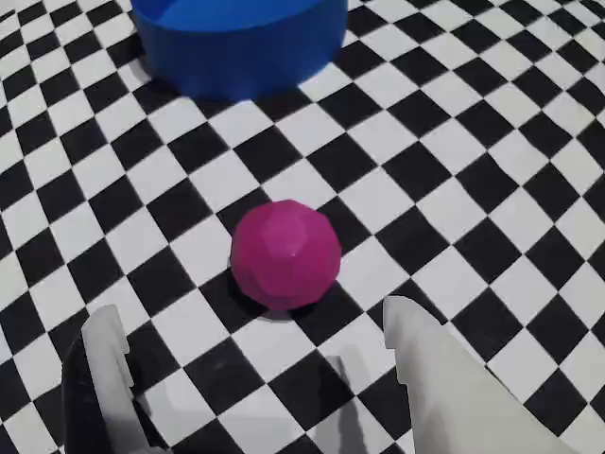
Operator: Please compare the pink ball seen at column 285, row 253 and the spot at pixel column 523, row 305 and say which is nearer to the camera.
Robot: pink ball seen at column 285, row 253
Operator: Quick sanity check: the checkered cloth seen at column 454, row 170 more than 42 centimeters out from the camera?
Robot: no
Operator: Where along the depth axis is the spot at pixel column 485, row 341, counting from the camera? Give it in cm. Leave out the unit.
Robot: 16.6
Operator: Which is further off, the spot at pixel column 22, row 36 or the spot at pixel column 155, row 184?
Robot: spot at pixel column 22, row 36
